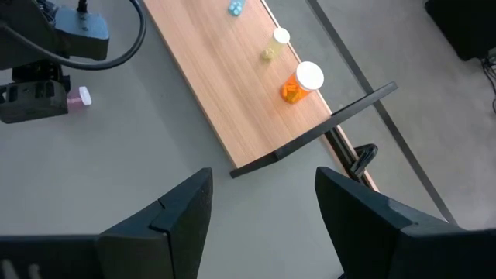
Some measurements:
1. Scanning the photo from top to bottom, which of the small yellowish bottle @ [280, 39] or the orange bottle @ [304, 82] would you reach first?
the small yellowish bottle
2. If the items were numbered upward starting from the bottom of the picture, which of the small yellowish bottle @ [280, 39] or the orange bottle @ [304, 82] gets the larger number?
the small yellowish bottle
